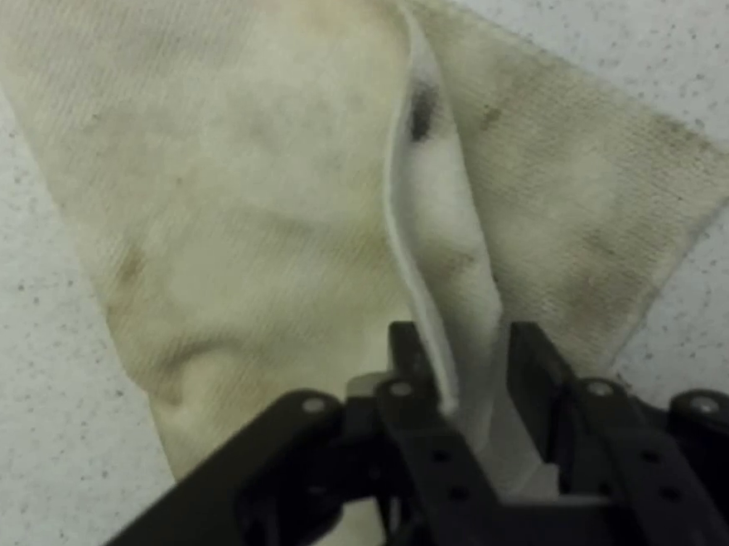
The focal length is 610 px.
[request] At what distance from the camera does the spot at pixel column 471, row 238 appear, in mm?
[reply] approx. 176 millimeters
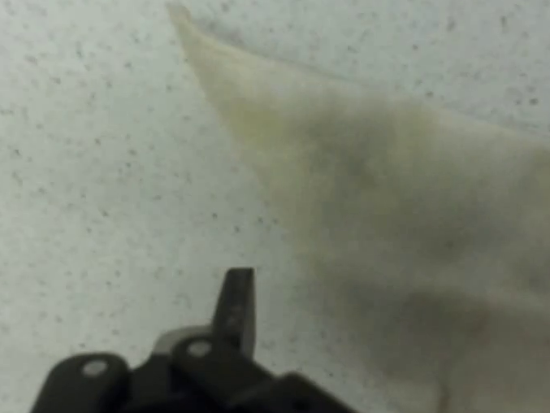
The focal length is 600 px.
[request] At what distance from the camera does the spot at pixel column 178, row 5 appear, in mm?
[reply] approx. 194 millimeters
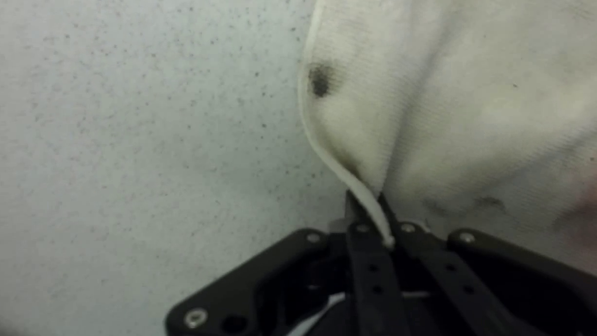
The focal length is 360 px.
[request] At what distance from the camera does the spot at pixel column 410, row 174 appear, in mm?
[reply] approx. 193 millimeters
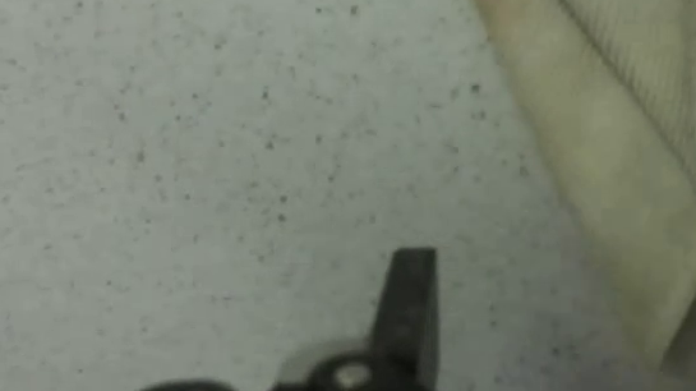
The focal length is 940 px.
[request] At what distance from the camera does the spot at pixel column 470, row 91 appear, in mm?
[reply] approx. 233 millimeters
